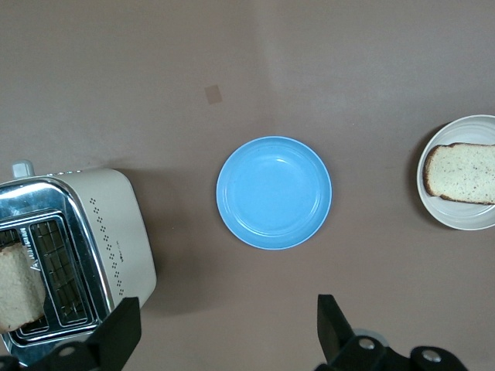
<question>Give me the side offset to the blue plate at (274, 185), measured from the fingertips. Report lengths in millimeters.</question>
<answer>52 millimetres right.</answer>
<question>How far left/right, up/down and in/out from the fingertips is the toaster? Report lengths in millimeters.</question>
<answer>204 millimetres left, 5 millimetres up, 203 millimetres forward.</answer>
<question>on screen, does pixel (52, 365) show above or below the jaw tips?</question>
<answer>Below.</answer>
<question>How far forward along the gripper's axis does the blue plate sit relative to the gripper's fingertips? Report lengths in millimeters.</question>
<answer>372 millimetres.</answer>
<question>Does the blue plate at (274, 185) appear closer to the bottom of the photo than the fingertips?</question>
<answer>No.</answer>
